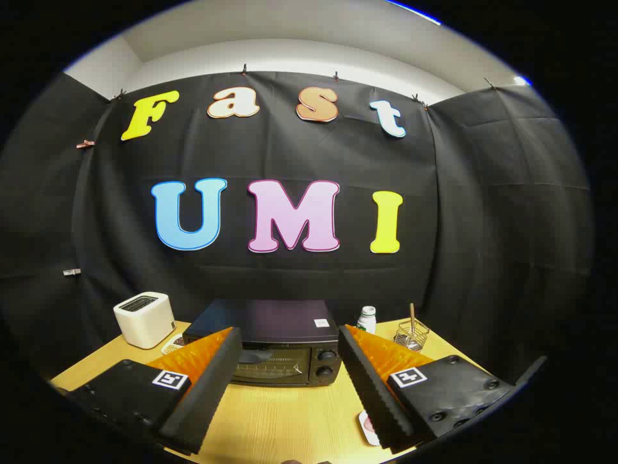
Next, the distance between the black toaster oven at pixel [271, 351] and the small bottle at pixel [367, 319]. ~28.3 cm
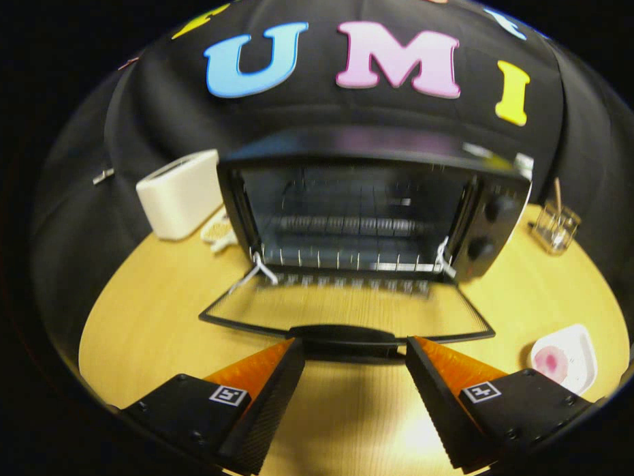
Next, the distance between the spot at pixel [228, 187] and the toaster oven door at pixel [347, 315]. ~21.9 cm
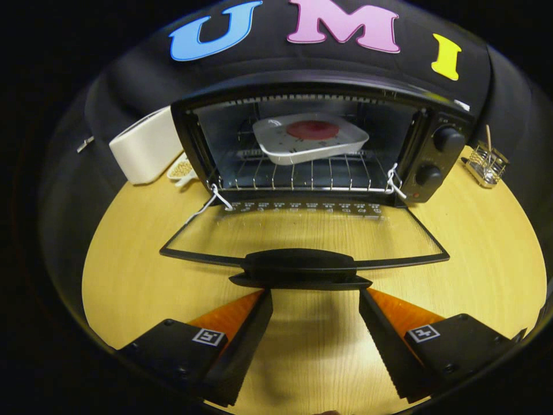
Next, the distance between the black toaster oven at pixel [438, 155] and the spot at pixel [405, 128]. ~5.5 cm
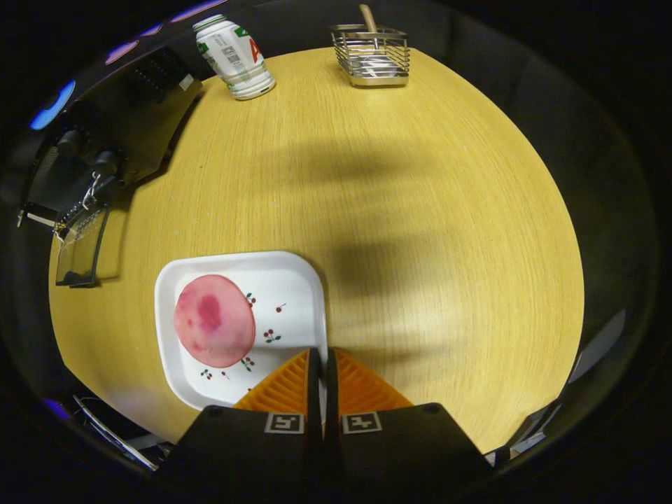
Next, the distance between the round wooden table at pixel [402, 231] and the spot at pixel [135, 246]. ~29.8 cm
